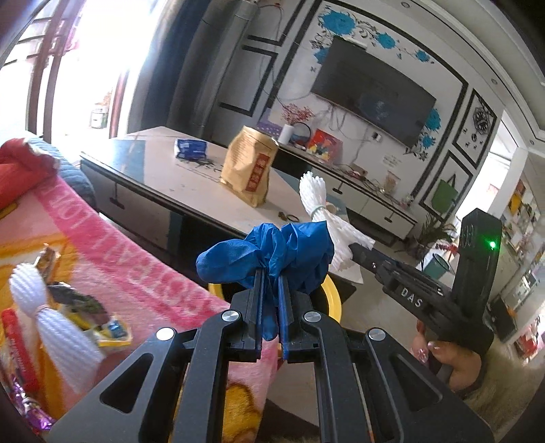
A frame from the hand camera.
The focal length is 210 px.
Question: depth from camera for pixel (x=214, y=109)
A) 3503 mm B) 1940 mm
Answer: B

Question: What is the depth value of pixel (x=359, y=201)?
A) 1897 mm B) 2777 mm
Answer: A

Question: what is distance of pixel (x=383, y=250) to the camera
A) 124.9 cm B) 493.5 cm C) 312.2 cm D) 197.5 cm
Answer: D

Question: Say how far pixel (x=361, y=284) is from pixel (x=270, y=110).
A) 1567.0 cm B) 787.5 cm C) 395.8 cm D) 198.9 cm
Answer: D

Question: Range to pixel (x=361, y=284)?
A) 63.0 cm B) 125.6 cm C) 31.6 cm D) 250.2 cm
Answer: A

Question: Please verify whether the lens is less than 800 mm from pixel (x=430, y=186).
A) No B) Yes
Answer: A

